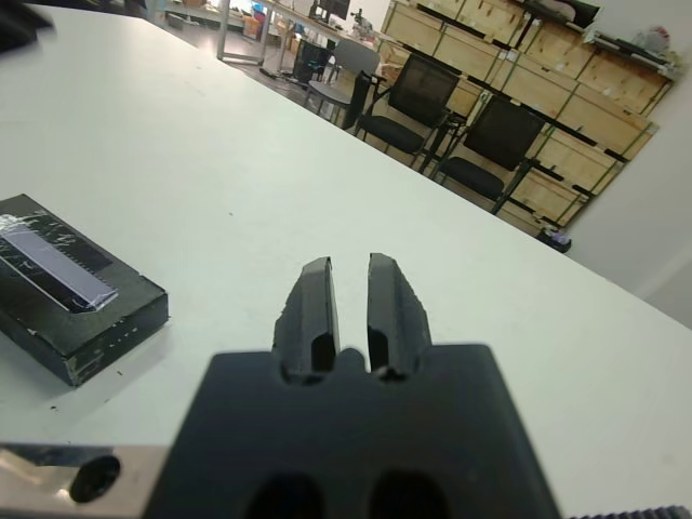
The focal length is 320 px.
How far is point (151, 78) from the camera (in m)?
0.471
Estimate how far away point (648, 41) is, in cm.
223.9
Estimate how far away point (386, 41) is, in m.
2.926
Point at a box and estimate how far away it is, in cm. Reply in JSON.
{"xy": [78, 308], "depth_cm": 15.6}
